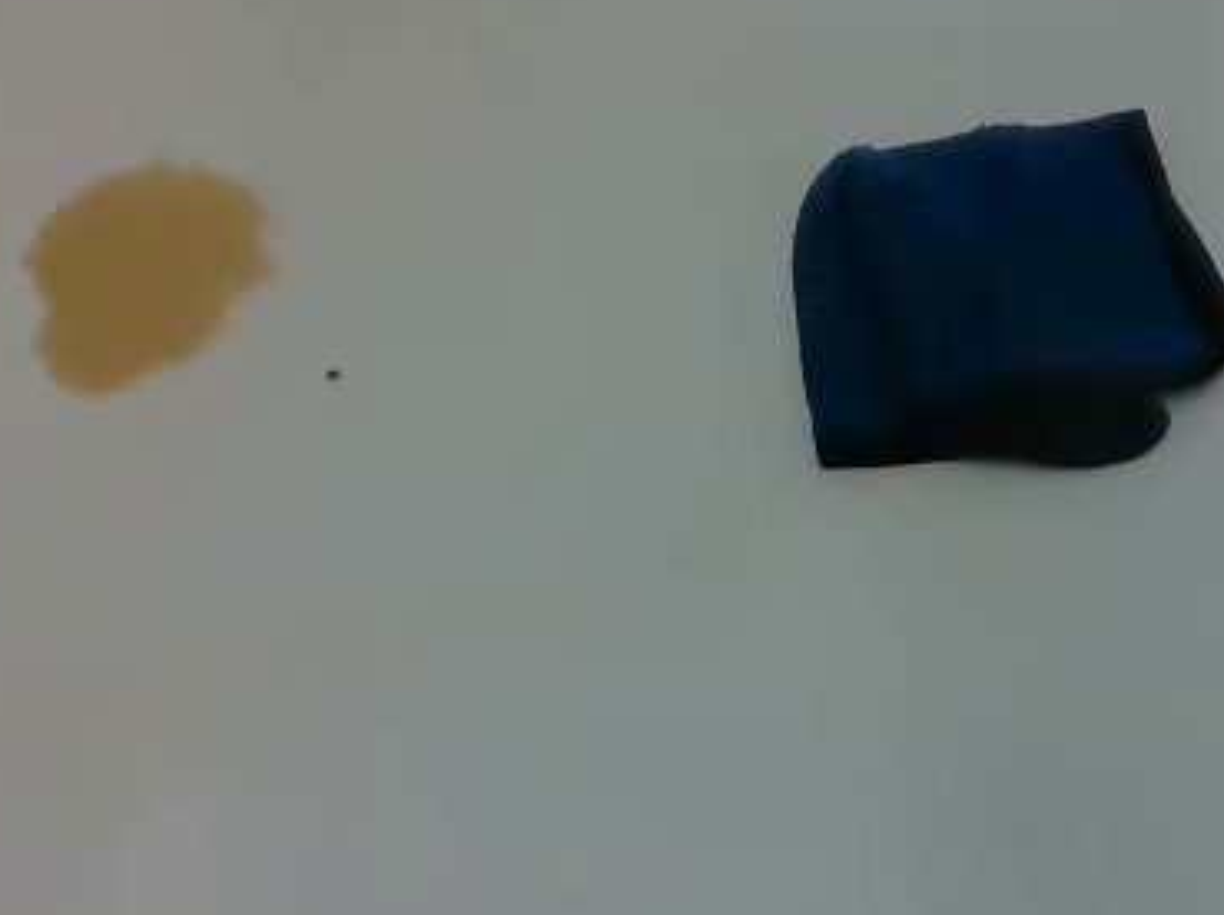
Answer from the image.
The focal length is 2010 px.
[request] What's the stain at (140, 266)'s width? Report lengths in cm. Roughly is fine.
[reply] 7
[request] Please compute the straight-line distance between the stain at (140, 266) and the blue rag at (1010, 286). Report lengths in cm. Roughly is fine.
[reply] 26
